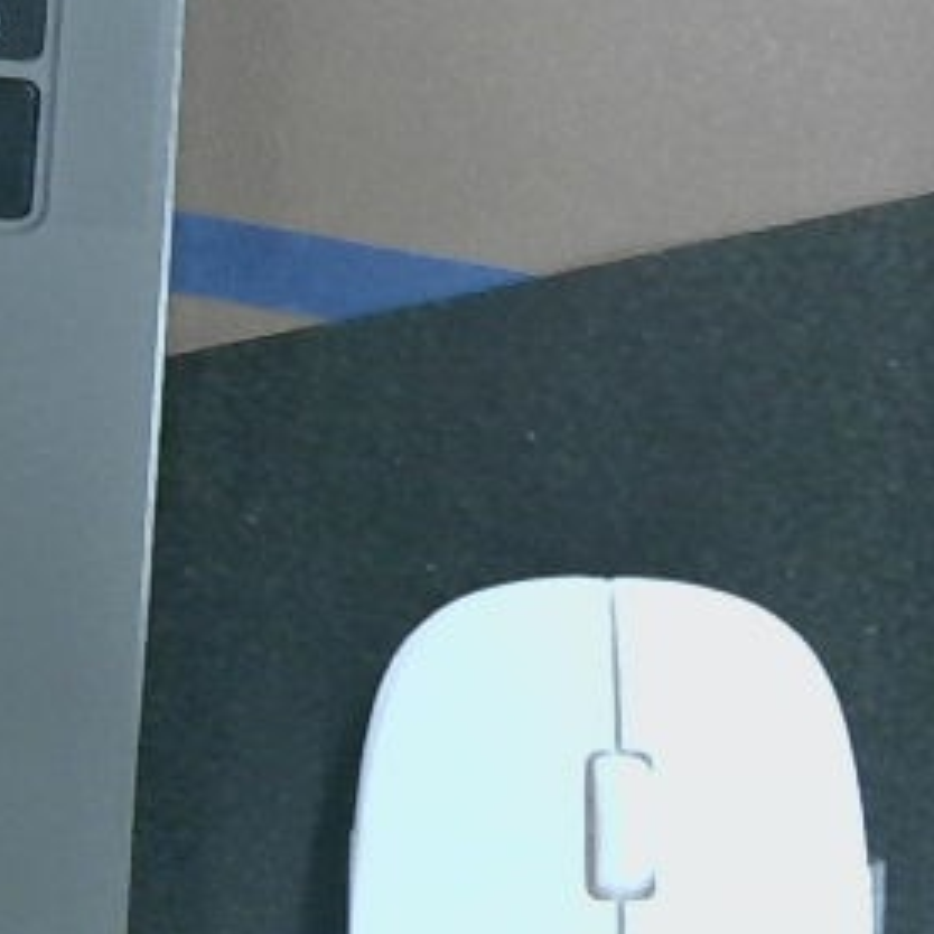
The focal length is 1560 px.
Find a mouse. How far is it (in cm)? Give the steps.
Location: (619, 912)
Edge pixels: (351, 890), (878, 890)
Size in the image = 878 - 351 = 527 px
True size ~ 5.9 cm
Depth = focal length * true size / size in the image = 1560 * 5.9 / 527 = 17.5 cm
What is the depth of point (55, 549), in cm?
17.9
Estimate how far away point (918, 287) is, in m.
0.201
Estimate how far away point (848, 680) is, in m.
0.196
